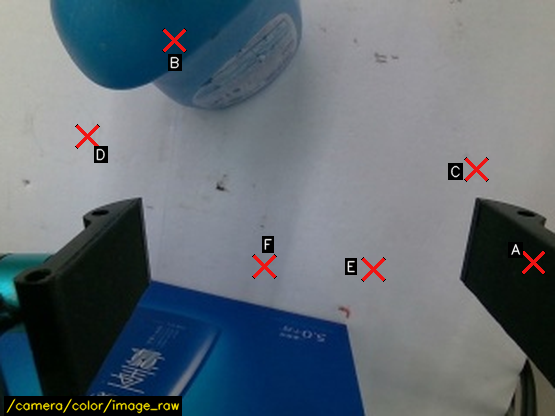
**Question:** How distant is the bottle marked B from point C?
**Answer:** 229 mm

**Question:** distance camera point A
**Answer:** 80 mm

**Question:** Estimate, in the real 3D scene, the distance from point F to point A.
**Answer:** 219 mm

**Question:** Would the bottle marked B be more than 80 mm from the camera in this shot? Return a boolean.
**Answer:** true

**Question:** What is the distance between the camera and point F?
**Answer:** 287 mm

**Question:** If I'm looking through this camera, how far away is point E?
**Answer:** 283 mm

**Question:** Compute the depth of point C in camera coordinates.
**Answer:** 265 mm

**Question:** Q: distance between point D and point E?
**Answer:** 236 mm

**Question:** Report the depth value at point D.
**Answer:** 277 mm

